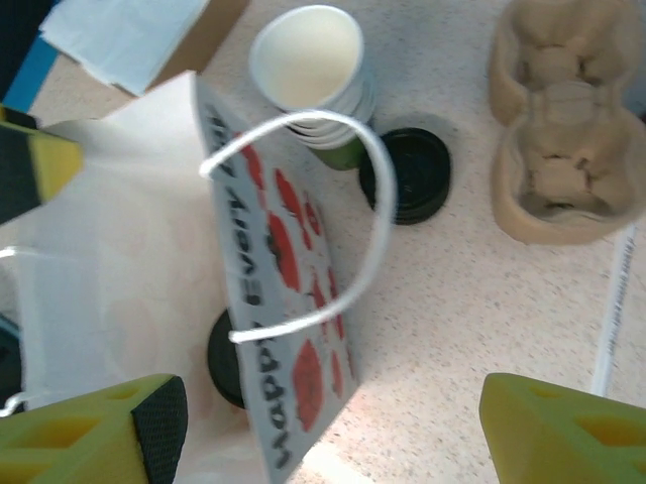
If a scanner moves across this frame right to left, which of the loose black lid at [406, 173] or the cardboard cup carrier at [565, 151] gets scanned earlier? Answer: the cardboard cup carrier
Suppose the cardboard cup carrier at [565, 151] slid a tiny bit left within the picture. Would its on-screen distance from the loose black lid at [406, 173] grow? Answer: no
